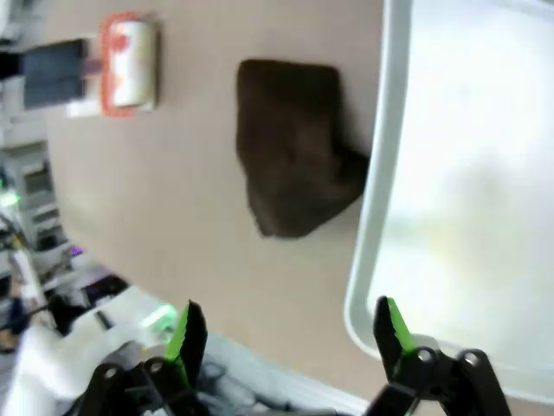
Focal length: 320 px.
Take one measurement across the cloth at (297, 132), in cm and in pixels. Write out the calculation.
Actual span: about 14.8 cm
Endpoints: (281, 61), (318, 225)
Span in pixels = sqrt((318 - 281)^2 + (225 - 61)^2) = 168 px
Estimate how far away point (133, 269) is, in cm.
53.6
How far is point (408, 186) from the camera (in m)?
0.244
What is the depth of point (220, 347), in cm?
70.3
